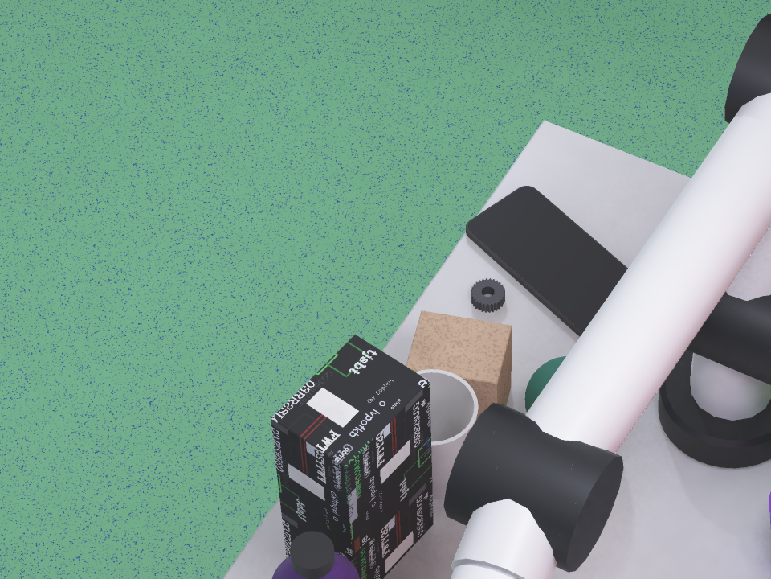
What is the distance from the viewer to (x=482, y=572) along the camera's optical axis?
157.9 cm

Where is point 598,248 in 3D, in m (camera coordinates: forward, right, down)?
(2.032, 0.173, -0.034)

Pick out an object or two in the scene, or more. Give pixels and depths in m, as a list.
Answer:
- box [357, 457]: 1.703 m

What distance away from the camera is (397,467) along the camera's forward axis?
176.9cm

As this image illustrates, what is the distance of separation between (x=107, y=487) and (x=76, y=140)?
0.532 metres

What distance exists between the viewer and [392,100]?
318.5 centimetres

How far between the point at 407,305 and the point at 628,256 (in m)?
0.960

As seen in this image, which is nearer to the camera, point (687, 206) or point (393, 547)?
point (687, 206)

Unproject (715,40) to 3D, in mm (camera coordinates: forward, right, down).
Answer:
(3234, 427, -321)

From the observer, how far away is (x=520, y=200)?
2.065 meters

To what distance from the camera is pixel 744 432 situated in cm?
188.2

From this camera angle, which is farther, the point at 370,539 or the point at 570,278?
the point at 570,278

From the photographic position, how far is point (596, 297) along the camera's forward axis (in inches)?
78.76

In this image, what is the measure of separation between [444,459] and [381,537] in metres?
0.078

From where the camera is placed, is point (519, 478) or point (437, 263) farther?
point (437, 263)

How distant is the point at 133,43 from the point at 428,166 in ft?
1.452

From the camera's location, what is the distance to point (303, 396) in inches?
68.20

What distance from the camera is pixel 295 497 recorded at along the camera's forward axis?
178.0cm
